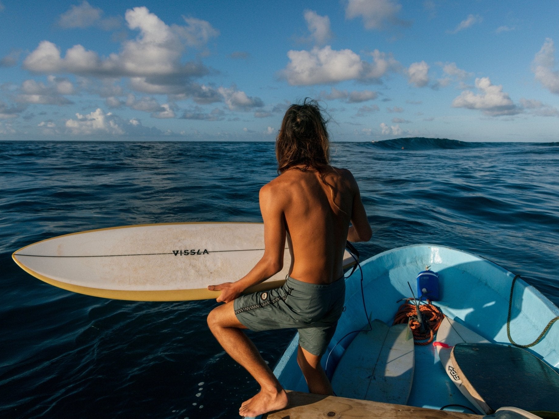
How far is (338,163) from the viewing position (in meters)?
26.4

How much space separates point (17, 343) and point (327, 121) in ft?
15.7

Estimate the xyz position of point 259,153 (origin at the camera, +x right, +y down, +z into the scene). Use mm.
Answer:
(-2302, -6505, 39032)

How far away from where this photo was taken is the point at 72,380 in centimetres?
375

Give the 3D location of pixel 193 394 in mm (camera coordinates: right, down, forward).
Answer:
(-903, 1949, 3547)

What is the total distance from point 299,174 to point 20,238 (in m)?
8.06

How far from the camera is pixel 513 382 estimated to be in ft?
8.63

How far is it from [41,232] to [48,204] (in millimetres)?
3479

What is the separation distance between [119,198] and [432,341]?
37.7ft

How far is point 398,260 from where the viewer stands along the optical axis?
4.72m

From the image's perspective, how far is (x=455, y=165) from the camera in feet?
85.4

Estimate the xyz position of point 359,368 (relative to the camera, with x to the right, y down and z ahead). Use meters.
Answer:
(0.76, 1.52, 3.17)

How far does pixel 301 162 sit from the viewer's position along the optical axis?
2140 millimetres

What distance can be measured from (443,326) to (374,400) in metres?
1.41

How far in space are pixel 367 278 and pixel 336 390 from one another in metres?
1.79

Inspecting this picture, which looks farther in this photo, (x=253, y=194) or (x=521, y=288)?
(x=253, y=194)

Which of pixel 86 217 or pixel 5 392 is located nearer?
pixel 5 392

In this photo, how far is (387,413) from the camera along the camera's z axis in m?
2.08

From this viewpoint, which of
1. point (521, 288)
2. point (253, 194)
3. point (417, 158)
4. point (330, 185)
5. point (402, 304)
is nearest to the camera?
point (330, 185)

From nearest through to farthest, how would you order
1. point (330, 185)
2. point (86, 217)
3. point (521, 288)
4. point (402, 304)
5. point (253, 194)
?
point (330, 185), point (521, 288), point (402, 304), point (86, 217), point (253, 194)

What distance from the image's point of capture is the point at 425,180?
17739 millimetres

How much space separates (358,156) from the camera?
3487 centimetres

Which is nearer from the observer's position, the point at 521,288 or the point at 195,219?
the point at 521,288
